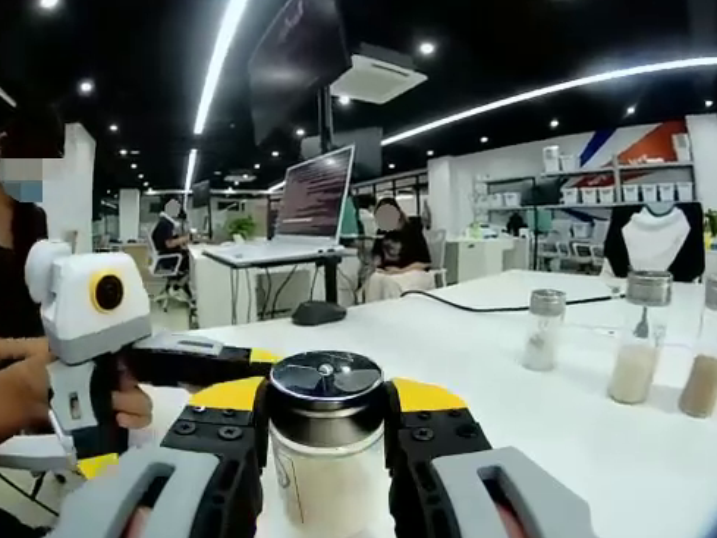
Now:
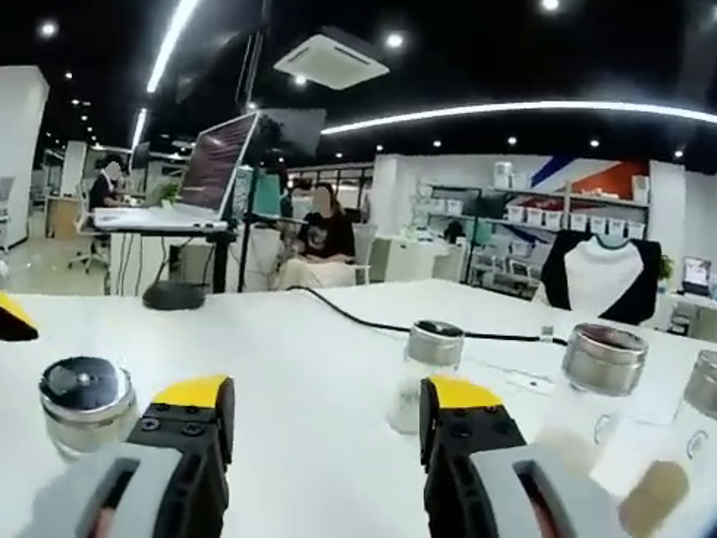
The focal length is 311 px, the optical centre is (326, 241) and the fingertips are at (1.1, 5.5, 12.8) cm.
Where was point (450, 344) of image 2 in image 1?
[561, 299]
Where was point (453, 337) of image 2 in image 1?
[562, 294]
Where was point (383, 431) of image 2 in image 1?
[523, 373]
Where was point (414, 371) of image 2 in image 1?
[541, 322]
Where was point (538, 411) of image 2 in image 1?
[614, 348]
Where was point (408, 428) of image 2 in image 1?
[542, 366]
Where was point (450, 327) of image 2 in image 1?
[556, 291]
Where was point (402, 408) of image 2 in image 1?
[535, 352]
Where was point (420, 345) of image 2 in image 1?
[539, 304]
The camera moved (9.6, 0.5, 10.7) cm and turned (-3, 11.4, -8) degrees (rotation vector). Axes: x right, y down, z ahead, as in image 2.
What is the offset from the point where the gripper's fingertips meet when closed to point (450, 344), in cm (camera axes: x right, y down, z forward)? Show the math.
Match in image 1: (561, 299)
Lens distortion: too large to triangulate
Depth ≈ 20.5 cm
Right of the camera ≈ 9.1 cm
Down from the camera ≈ 7.5 cm
From the fingertips = (right, down, depth) - fingertips = (9.1, 7.5, 20.5) - (1.1, 5.5, 12.8) = (8.0, 2.0, 7.7) cm
Between the fingers? no
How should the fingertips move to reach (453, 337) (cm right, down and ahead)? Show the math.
Match in image 1: (562, 294)
Lens distortion: too large to triangulate
Depth ≈ 20.8 cm
Right of the camera ≈ 9.4 cm
Down from the camera ≈ 7.1 cm
From the fingertips = (right, down, depth) - fingertips = (9.4, 7.1, 20.8) - (1.1, 5.5, 12.8) = (8.3, 1.6, 8.0) cm
Between the fingers? no
